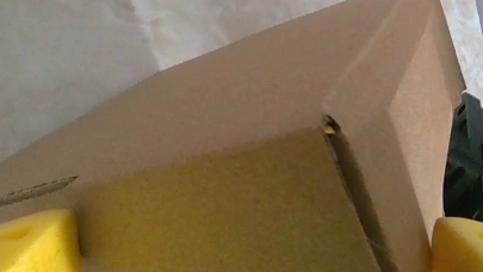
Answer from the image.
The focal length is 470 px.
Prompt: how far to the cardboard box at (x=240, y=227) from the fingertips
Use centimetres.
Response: Something like 2.0 cm.

